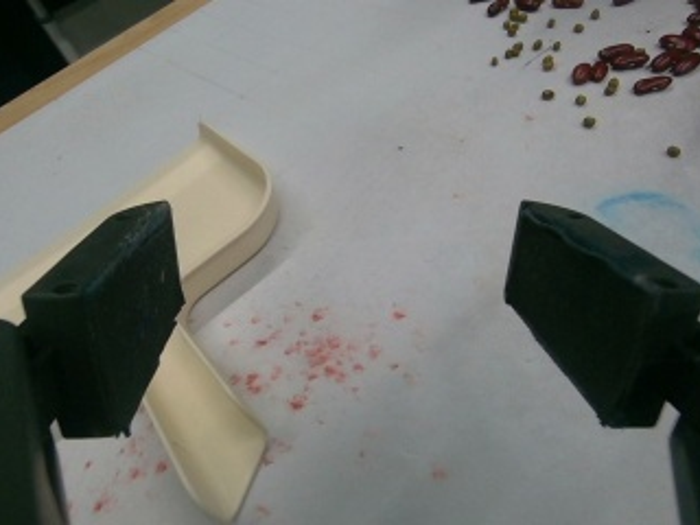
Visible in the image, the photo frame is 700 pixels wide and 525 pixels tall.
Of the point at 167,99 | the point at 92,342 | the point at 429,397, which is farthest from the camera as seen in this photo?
the point at 167,99

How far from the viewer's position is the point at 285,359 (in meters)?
0.181

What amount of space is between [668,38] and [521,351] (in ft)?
0.628

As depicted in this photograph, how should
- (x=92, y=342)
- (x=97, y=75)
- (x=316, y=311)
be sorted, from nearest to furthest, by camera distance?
(x=92, y=342), (x=316, y=311), (x=97, y=75)

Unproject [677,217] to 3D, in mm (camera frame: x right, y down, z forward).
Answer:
(124, -17, 188)

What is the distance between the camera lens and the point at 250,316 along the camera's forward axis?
197mm

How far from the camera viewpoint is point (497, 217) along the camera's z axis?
204mm

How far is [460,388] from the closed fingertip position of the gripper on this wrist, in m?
0.083

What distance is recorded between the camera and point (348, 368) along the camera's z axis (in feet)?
0.573

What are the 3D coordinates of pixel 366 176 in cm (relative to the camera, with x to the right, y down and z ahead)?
(0.8, -4.3, 23.5)

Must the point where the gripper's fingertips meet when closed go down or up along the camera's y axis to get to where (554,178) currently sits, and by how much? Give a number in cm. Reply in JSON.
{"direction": "up", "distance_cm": 3.2}

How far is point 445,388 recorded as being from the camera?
16.4 centimetres

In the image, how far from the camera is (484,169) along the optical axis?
0.730ft

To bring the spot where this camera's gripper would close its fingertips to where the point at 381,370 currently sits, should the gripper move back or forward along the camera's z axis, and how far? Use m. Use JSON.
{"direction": "forward", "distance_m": 0.064}

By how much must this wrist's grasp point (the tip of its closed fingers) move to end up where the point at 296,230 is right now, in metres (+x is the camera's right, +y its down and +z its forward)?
(-0.023, -0.010, 0.114)

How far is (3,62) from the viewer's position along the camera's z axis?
137.6cm

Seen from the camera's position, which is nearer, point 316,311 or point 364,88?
point 316,311

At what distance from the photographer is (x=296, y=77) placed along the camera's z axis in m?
0.304

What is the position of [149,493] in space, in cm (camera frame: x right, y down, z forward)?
(-6.9, 7.9, 15.8)

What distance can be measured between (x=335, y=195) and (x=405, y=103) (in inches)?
2.92

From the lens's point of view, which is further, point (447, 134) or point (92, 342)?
point (447, 134)

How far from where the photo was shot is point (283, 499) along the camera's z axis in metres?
0.151

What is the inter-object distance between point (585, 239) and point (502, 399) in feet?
0.276

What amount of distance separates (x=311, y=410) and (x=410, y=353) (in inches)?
1.60

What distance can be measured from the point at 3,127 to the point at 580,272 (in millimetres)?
469
